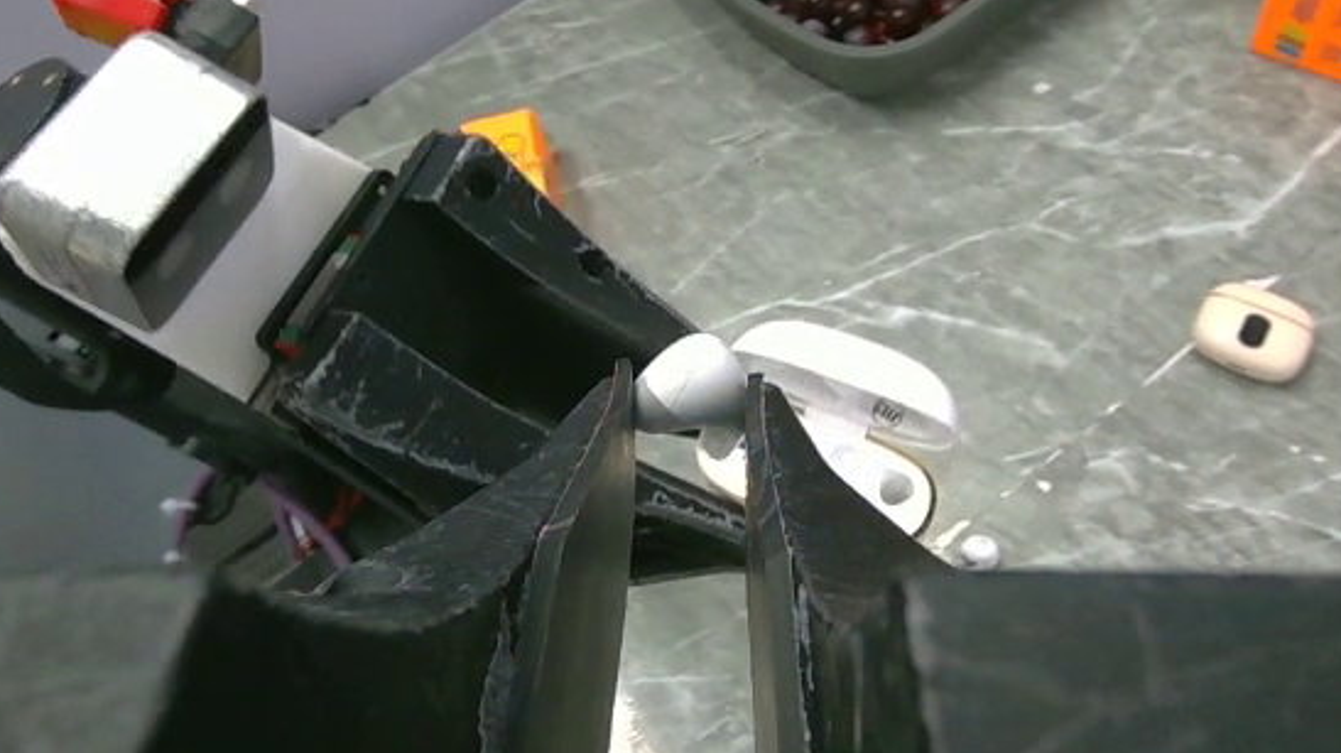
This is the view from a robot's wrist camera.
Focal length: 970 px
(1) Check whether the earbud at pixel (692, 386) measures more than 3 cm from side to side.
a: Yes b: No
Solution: b
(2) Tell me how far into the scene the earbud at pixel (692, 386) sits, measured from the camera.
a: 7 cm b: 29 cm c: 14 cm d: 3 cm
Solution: c
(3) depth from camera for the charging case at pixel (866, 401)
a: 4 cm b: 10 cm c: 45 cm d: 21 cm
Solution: d
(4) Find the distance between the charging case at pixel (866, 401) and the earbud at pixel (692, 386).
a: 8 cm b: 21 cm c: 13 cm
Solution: a
